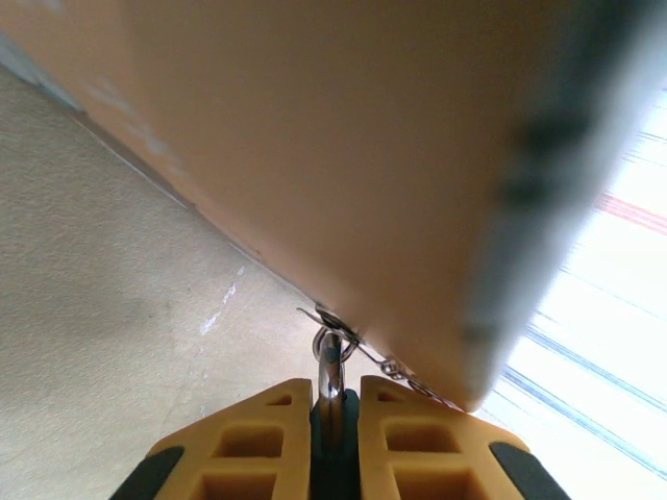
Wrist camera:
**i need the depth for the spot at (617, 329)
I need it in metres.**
0.573 m

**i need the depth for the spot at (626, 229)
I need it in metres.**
0.593 m

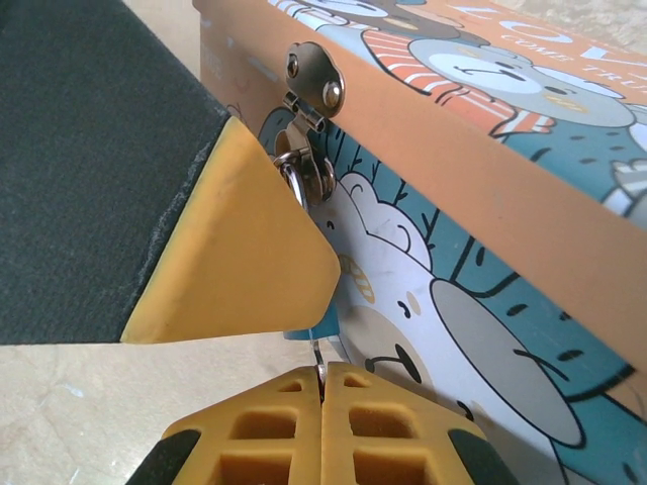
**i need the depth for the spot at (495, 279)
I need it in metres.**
0.061 m

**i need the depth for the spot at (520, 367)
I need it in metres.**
0.061 m

